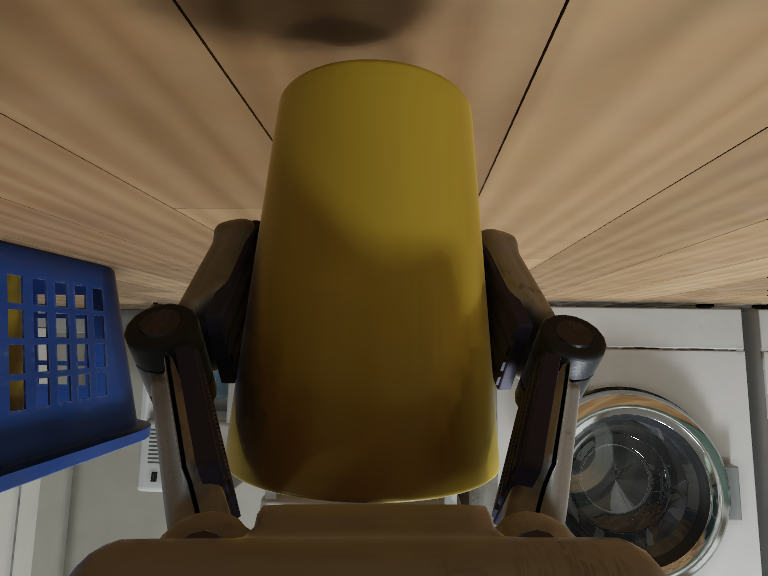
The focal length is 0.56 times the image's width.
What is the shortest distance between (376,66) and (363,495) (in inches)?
3.79

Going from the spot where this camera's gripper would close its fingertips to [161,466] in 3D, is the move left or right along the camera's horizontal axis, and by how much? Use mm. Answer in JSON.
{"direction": "left", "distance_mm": 36}

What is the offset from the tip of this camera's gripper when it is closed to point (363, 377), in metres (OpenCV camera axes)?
(0.000, 0.023, -0.044)

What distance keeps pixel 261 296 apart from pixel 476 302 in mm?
52

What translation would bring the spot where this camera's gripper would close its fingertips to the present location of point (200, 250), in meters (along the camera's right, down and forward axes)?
(-0.226, -0.043, 0.420)

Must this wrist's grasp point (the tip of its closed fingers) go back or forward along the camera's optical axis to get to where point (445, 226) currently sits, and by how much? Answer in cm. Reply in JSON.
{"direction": "back", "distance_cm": 3.2}

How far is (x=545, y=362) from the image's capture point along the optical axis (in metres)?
0.095

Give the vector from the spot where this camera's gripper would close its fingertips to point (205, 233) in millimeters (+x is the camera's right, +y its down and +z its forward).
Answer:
(-182, -53, 328)

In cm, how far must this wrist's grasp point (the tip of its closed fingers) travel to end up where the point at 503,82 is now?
11.0

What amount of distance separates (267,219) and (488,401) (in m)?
0.071

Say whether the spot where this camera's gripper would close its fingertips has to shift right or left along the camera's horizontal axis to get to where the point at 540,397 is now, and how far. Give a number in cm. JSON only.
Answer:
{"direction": "right", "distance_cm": 3.6}

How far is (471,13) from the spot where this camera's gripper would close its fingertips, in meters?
0.094

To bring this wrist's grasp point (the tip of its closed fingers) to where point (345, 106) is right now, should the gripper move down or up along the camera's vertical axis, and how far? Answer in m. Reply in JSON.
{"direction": "up", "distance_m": 0.039}

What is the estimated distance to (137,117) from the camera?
220 millimetres

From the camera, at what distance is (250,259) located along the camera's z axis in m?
0.122

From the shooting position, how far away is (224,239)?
124mm

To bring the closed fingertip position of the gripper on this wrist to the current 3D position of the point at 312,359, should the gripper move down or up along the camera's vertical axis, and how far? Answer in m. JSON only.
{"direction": "down", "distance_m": 0.019}

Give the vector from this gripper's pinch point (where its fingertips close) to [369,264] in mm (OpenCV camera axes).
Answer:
(1, -1, -39)

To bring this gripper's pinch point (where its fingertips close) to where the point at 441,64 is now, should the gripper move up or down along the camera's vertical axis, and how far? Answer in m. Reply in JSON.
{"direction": "up", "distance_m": 0.084}

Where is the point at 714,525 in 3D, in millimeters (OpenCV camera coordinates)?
(742, 534, 996)
